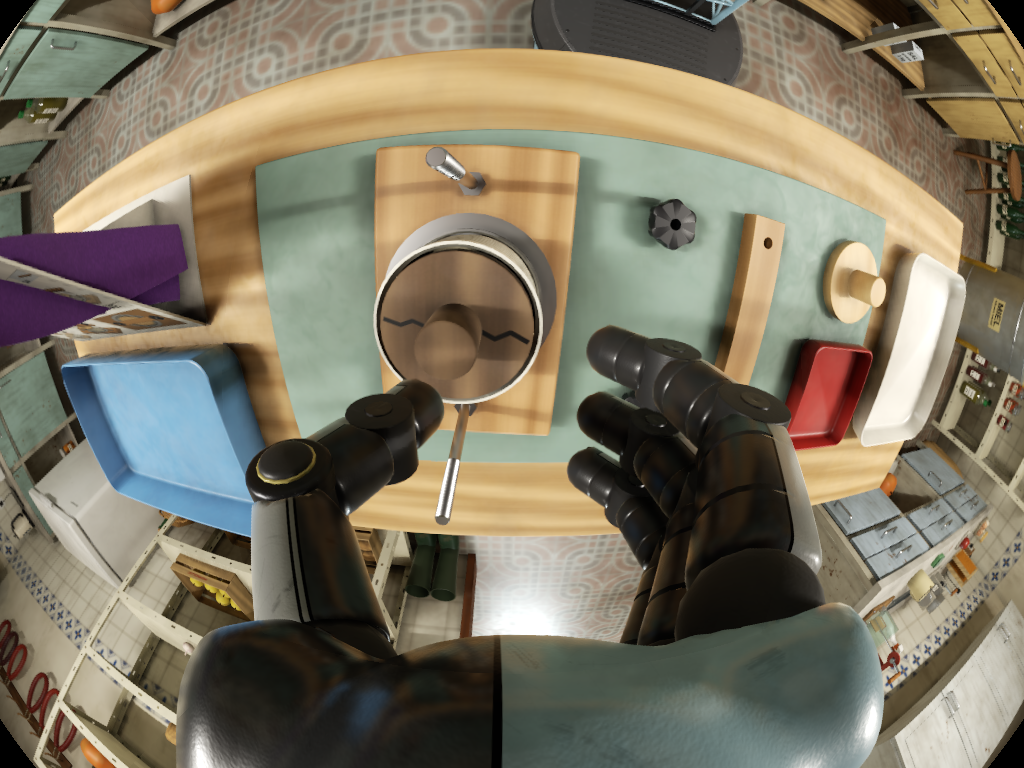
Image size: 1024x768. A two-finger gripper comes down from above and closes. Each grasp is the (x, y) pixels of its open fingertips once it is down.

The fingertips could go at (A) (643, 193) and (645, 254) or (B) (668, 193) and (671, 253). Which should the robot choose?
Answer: B

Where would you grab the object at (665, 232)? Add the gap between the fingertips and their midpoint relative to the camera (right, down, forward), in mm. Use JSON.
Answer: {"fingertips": [[663, 259], [668, 188]], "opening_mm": 68, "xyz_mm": [142, -147, 297]}

